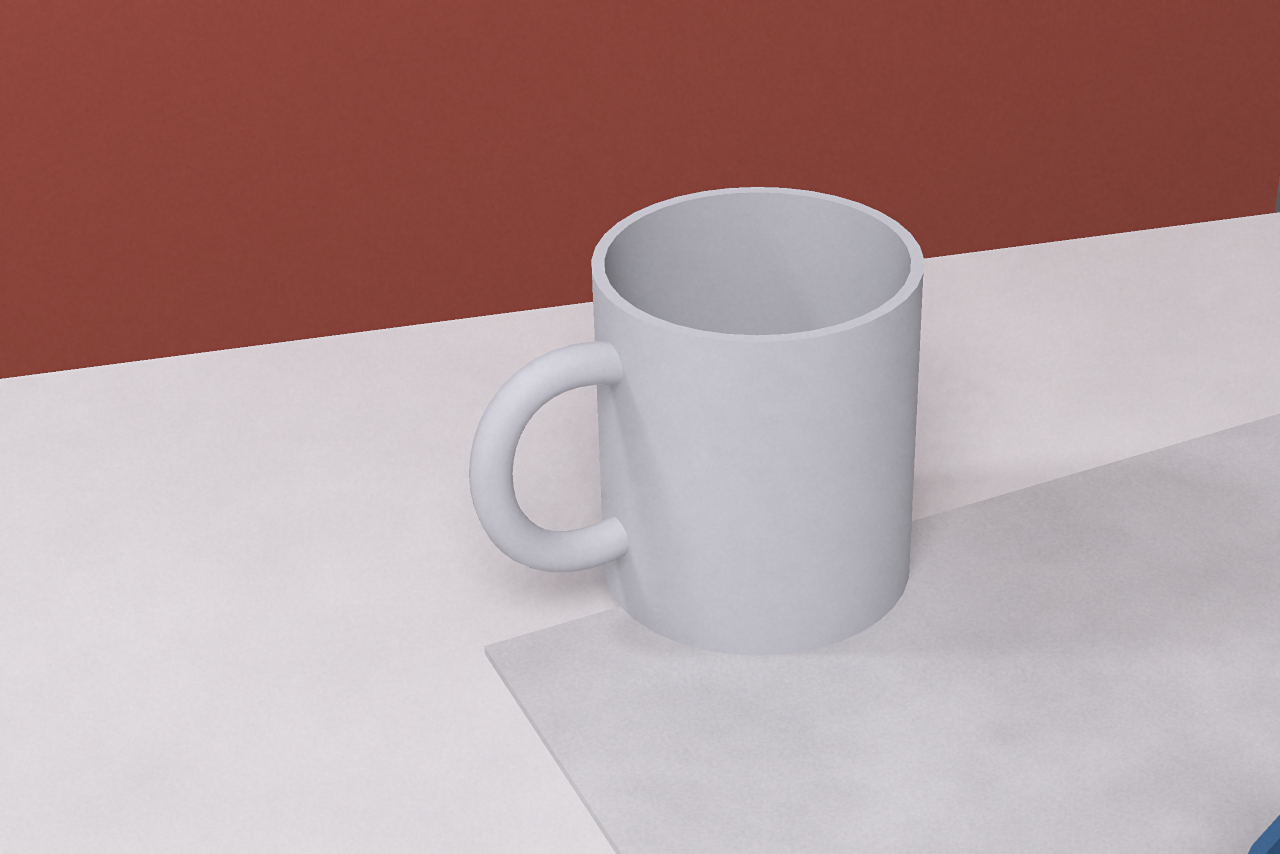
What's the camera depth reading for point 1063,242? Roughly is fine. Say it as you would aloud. Twenty-eight inches.
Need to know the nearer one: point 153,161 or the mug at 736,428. The mug at 736,428.
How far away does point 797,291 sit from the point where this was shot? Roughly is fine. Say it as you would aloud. Twenty-two inches.
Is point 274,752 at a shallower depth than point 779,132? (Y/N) Y.
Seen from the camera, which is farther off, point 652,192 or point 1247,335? Point 652,192.
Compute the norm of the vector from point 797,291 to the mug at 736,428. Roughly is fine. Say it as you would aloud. Three inches.
